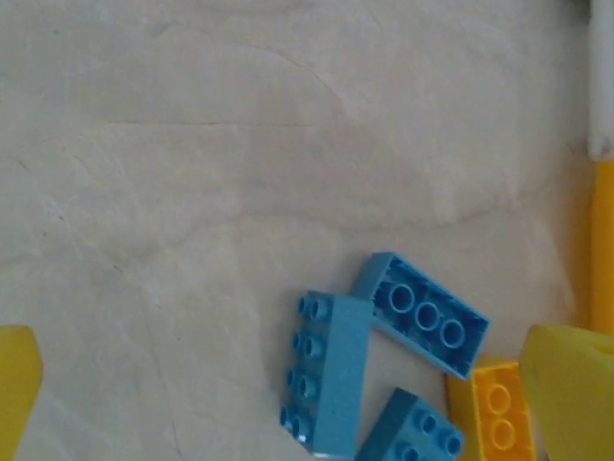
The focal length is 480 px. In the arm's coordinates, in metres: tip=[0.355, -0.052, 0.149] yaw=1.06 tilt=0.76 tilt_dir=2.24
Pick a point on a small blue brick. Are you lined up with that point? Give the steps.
Small blue brick: at (409, 430)
Where the gripper would land if lowered straight down: (177, 312)
Offset right in the picture ≈ 0.103 m
Offset up in the picture ≈ -0.053 m
Picture right, in the arm's axes = (cos(yaw), sin(yaw)) = (cos(1.06), sin(1.06)) = (0.489, 0.872)
Picture up, in the arm's axes = (-sin(yaw), cos(yaw)) = (-0.872, 0.489)
Move = offset right × picture right + offset up × picture up = 0.103 × (0.489, 0.872) + (-0.053) × (-0.872, 0.489) = (0.097, 0.064) m
New position = tip + move = (0.355, -0.052) + (0.097, 0.064) = (0.452, 0.012) m
Length of the move = √(0.097² + 0.064²) = 0.116 m
Lined up (within 0.02 m)? 0.116 ≥ 0.02, so no
